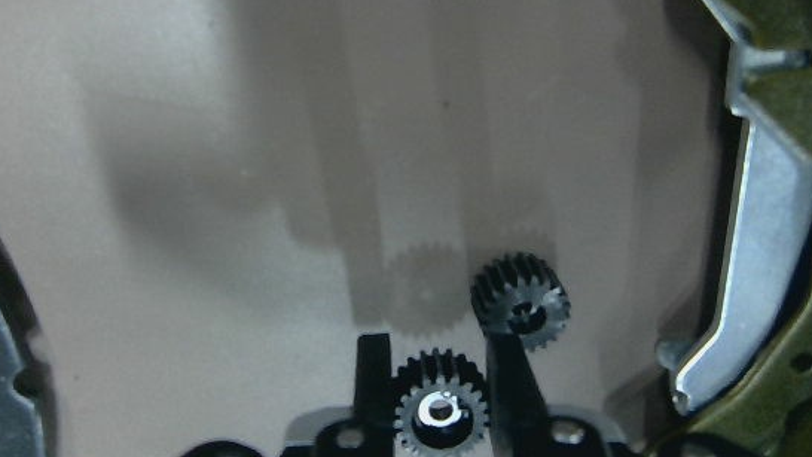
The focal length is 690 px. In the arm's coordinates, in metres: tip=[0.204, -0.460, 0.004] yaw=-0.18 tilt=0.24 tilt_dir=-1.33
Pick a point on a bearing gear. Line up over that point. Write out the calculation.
Bearing gear: pixel (440, 419)
Spot straight below the gripper: (438, 376)
Offset right in the image ≈ -0.002 m
Offset up in the image ≈ -0.002 m
Image right, in the arm's axes = (cos(yaw), sin(yaw)) = (cos(-0.18), sin(-0.18)) = (0.984, -0.179)
Image up, in the arm's axes = (-sin(yaw), cos(yaw)) = (0.179, 0.984)
Move = offset right × image right + offset up × image up = -0.002 × (0.984, -0.179) + (-0.002) × (0.179, 0.984) = (-0.002, -0.002) m
New position = tip + move = (0.204, -0.460) + (-0.002, -0.002) = (0.202, -0.462) m
Length of the move = √((-0.002)² + (-0.002)²) = 0.003 m
Lined up before the move (within 0.02 m)? 0.003 < 0.02, so yes
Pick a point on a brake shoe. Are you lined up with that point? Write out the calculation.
Brake shoe: pixel (781, 218)
Spot straight below the gripper: (438, 376)
Offset right in the image ≈ 0.077 m
Offset up in the image ≈ 0.036 m
Image right, in the arm's axes = (cos(yaw), sin(yaw)) = (cos(-0.18), sin(-0.18)) = (0.984, -0.179)
Image up, in the arm's axes = (-sin(yaw), cos(yaw)) = (0.179, 0.984)
Move = offset right × image right + offset up × image up = 0.077 × (0.984, -0.179) + 0.036 × (0.179, 0.984) = (0.082, 0.022) m
New position = tip + move = (0.204, -0.460) + (0.082, 0.022) = (0.286, -0.438) m
Length of the move = √(0.082² + 0.022²) = 0.085 m
Lined up (within 0.02 m)? 0.085 ≥ 0.02, so no
